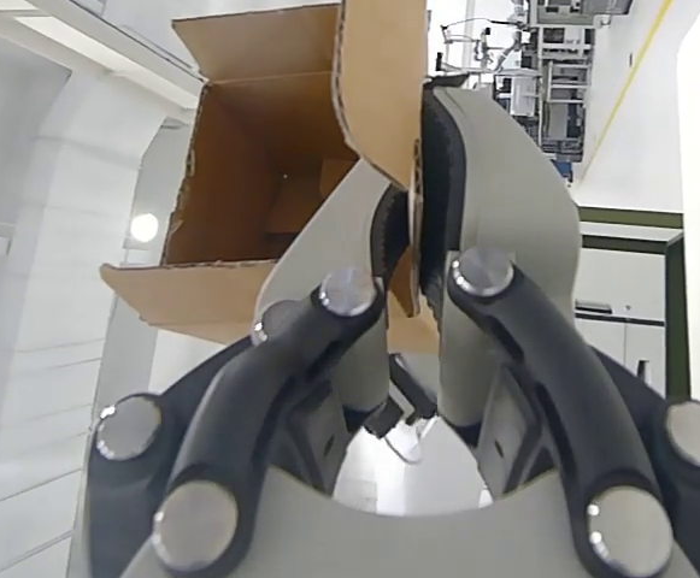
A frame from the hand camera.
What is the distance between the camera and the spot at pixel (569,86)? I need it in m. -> 4.449 metres
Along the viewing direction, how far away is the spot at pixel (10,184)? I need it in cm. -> 406.0 centimetres
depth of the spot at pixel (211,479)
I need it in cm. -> 7.1 centimetres
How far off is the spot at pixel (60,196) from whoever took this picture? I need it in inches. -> 156.8 inches
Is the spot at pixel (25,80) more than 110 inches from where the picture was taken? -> yes
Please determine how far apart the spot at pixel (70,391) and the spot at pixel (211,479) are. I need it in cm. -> 466.0 centimetres
